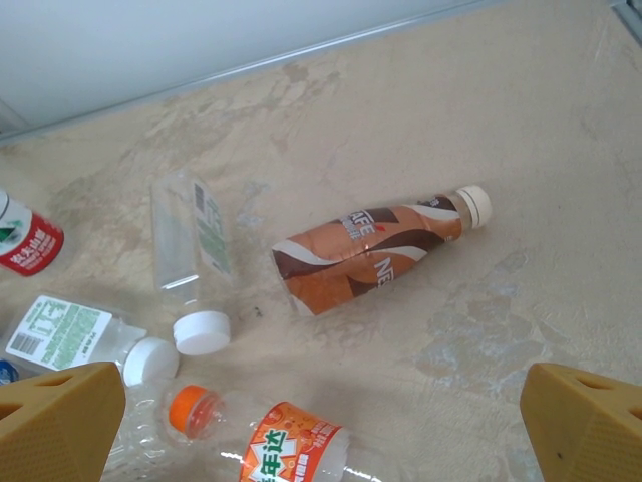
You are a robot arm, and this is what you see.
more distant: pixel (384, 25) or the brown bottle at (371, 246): pixel (384, 25)
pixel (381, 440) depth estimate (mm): 256
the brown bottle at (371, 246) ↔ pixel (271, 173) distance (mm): 178
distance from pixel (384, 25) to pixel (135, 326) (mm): 447
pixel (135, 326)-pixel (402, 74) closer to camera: pixel (135, 326)
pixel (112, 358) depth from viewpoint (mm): 303
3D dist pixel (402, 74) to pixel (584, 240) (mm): 250
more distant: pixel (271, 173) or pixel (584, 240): pixel (271, 173)
